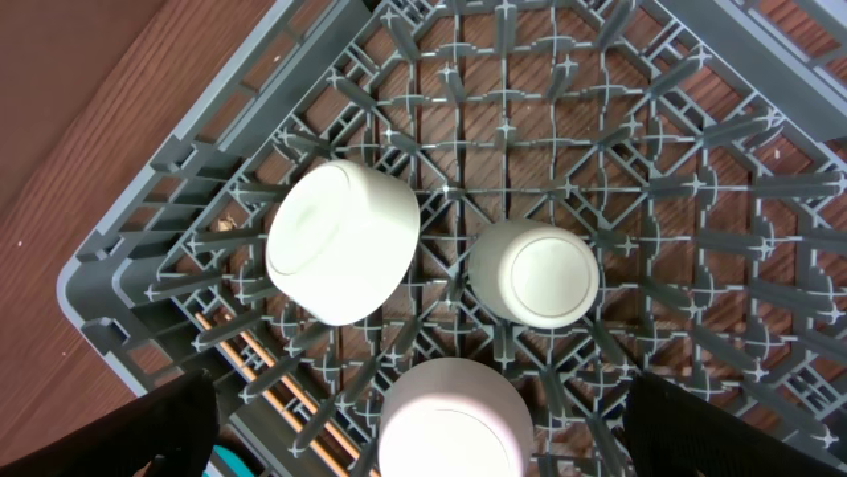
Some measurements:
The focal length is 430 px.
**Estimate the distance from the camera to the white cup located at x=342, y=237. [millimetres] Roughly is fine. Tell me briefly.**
Around 262 mm.

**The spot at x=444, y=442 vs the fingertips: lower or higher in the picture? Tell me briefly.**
In the picture, the spot at x=444, y=442 appears lower than the fingertips.

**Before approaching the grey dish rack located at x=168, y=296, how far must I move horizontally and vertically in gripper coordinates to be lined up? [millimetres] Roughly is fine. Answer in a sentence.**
Move the gripper 220 mm to the left and 130 mm down.

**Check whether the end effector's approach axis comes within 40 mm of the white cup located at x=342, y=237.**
No

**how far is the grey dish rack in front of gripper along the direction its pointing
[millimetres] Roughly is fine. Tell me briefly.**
243 mm ahead.

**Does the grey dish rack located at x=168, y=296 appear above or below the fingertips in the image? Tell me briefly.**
The grey dish rack located at x=168, y=296 appears above the fingertips in the image.

